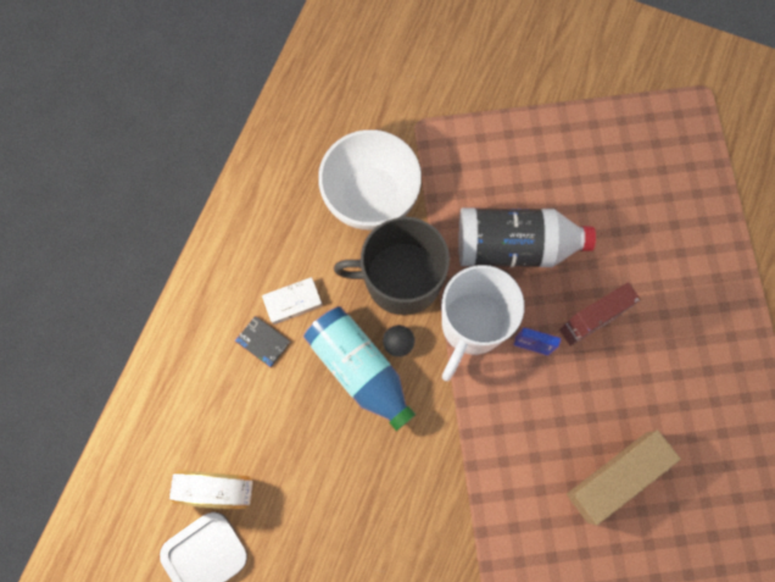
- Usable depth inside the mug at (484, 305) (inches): 3.7
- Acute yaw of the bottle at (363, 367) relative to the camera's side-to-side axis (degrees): 50
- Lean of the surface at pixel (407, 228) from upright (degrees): 2
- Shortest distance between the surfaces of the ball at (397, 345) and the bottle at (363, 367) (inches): 0.3
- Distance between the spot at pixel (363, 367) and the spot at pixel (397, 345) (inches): 2.1
